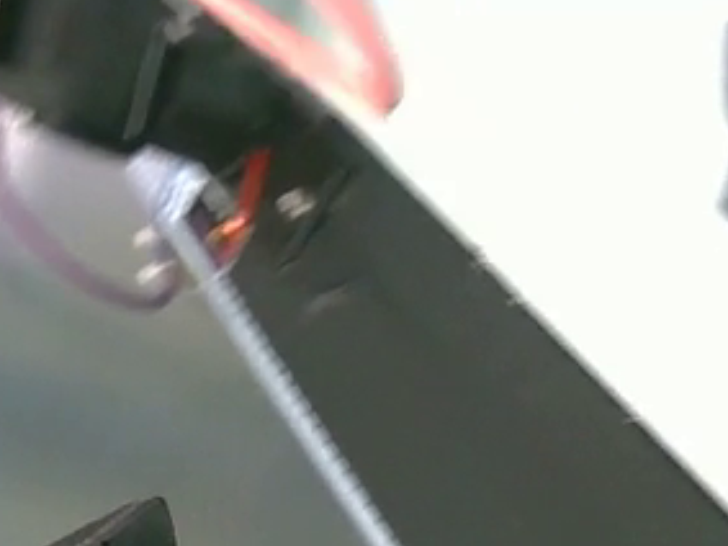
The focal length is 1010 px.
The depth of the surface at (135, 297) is 657 mm.
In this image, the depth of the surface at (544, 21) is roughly 450 mm.
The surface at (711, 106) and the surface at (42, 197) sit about 558 mm from each other.
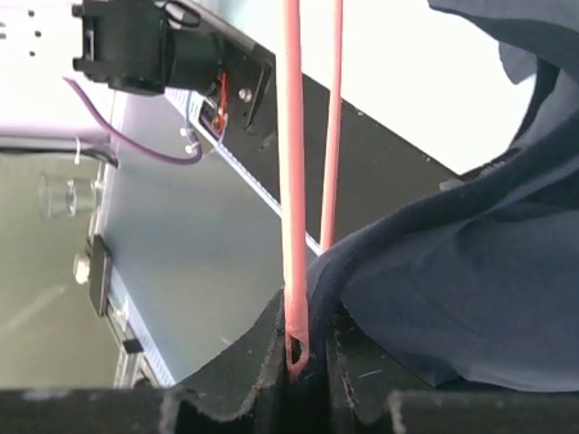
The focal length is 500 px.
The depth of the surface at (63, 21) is 456 mm.
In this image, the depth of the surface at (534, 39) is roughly 233 mm.
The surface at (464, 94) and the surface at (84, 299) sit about 936 mm from each other.
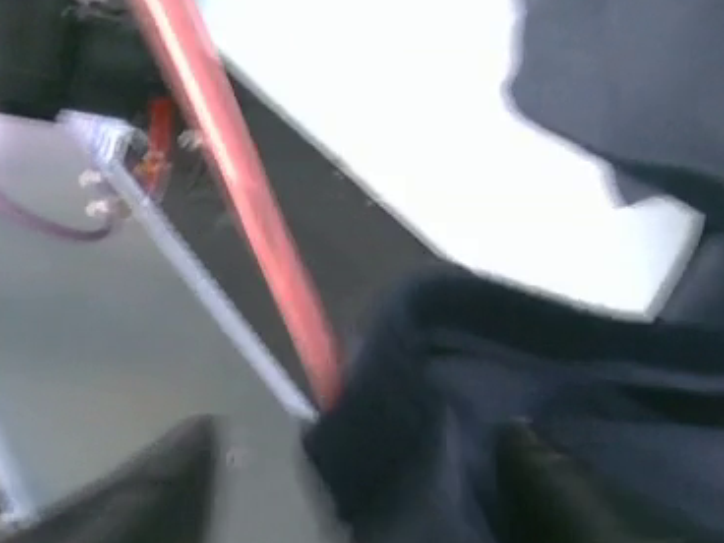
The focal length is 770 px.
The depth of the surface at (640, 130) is 230 mm.
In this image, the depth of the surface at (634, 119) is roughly 231 mm.
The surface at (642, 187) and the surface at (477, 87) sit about 97 mm from each other.
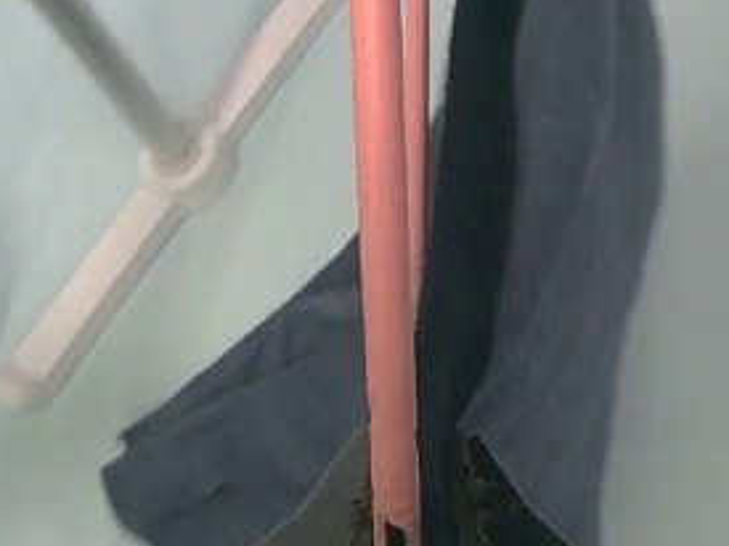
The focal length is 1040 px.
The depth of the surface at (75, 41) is 565 mm.
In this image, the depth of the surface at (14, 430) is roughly 647 mm.
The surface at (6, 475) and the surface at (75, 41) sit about 263 mm from each other.
